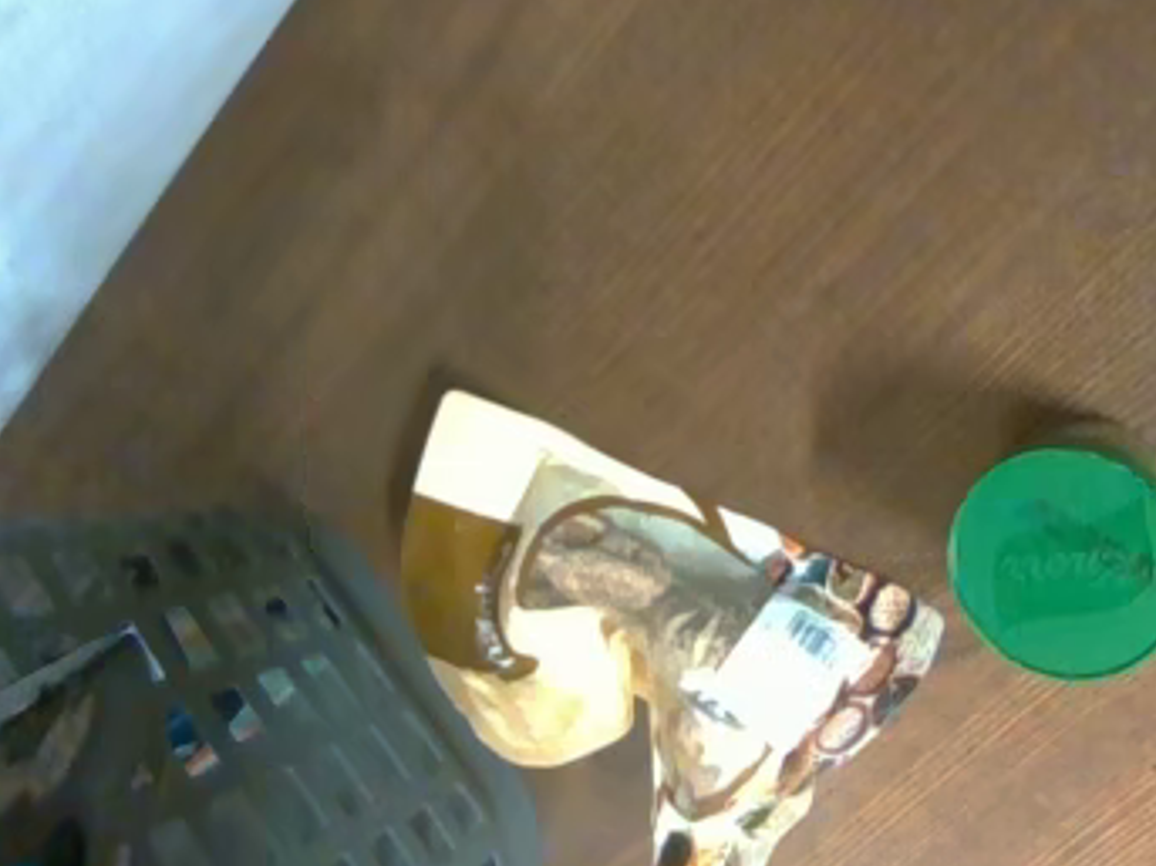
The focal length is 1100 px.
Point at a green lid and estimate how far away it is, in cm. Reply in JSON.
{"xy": [1070, 550], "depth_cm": 30.6}
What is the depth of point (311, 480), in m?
0.514
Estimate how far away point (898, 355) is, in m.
0.408
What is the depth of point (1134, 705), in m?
0.375
